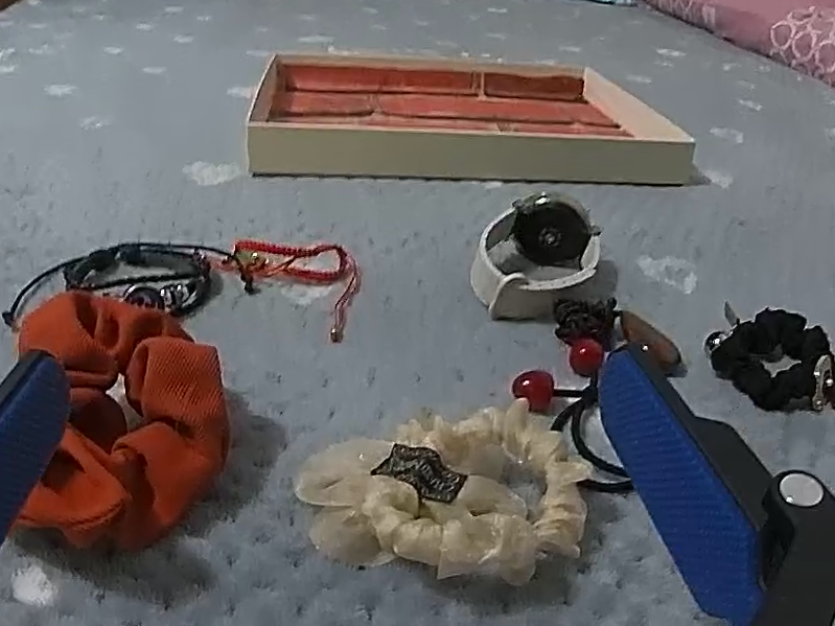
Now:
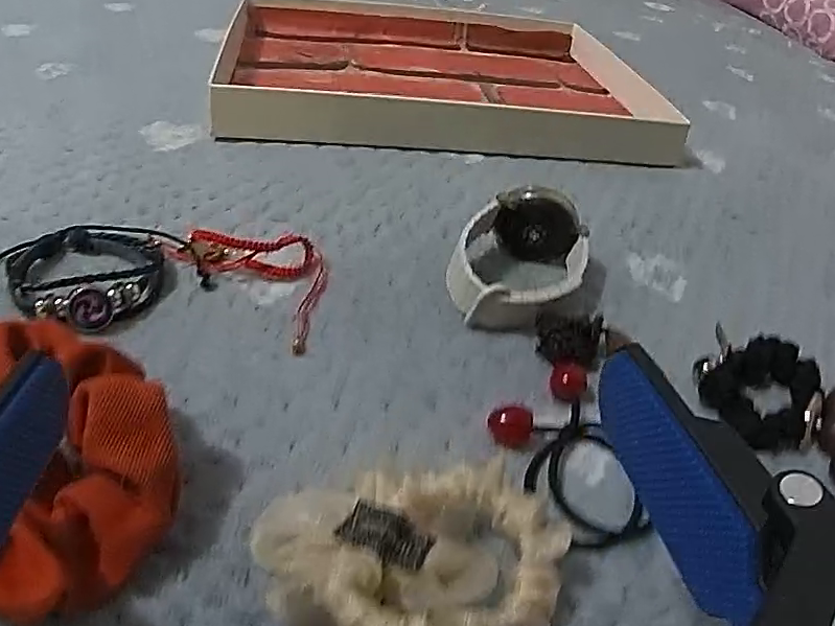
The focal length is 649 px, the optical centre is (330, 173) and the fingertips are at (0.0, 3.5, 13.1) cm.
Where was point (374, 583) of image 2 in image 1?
[411, 503]
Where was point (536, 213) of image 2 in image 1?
[551, 216]
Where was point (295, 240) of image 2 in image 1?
[331, 248]
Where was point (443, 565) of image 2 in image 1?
[475, 502]
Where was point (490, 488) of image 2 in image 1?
[515, 425]
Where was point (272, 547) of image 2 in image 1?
[315, 489]
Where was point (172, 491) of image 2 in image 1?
[222, 443]
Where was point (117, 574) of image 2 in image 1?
[169, 514]
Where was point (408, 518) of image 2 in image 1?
[440, 456]
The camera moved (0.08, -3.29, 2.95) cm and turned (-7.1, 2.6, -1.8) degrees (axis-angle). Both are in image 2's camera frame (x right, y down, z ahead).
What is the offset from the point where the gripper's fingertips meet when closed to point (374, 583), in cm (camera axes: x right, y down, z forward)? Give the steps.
Match in image 1: (411, 503)
Lens distortion: too large to triangulate
Depth ≈ 13.9 cm
Right of the camera ≈ 1.1 cm
Down from the camera ≈ 10.3 cm
From the fingertips = (right, down, depth) − fingertips = (1.1, 10.3, 13.9) − (0.0, 3.5, 13.1) = (1.1, 6.8, 0.8) cm
Between the fingers? no
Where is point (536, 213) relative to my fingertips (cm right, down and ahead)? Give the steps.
Match in image 1: (551, 216)
Lens distortion: small
With the camera's turn undone = (551, 216) rotated by (7.1, -2.6, 1.8) degrees = (518, 142)
Shift in y = 142 − 213 = -71 px
Pixels from centre = 142 − 173 = -31 px
Depth = (focal length × move down − pixels from centre × move ahead) / shift = (649 × (-3.29) − (-31) × 2.95) / (-71) = (-2135.21 − (-91.45)) / (-71) = -2043.76 / (-71) = 28.8 cm
Right of the camera ≈ 9.5 cm
Down from the camera ≈ 1.9 cm
From the fingertips = (right, down, depth) − fingertips = (9.5, 1.9, 28.8) − (0.0, 3.5, 13.1) = (9.5, -1.6, 15.7) cm
Between the fingers? no
